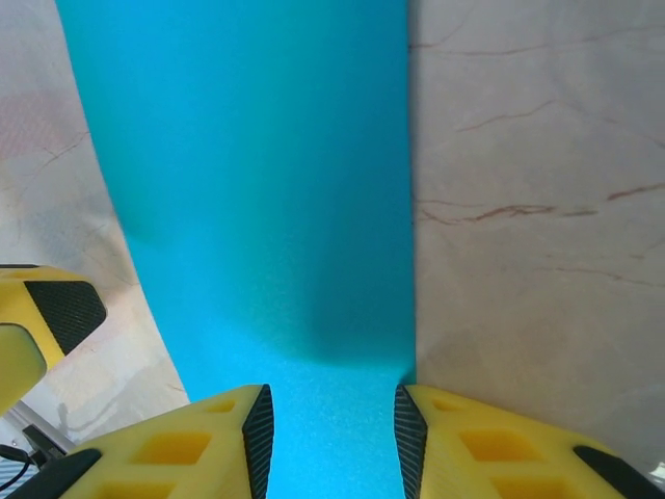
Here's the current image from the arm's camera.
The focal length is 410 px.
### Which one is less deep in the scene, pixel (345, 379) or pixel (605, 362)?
Between pixel (345, 379) and pixel (605, 362), the lens is nearest to pixel (605, 362).

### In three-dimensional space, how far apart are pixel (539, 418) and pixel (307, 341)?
The vector from pixel (539, 418) to pixel (307, 341) has a length of 0.053 m.

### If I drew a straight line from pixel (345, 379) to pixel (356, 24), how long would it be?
A straight line from pixel (345, 379) to pixel (356, 24) would be 0.077 m long.

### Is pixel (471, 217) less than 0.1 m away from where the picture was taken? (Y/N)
Y

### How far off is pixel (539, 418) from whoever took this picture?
In this image, the depth of pixel (539, 418) is roughly 0.075 m.

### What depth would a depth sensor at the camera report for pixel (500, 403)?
Pixel (500, 403) has a depth from the camera of 0.078 m.

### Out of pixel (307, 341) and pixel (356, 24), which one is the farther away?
Of the pair pixel (307, 341) and pixel (356, 24), the one farther out is pixel (307, 341).

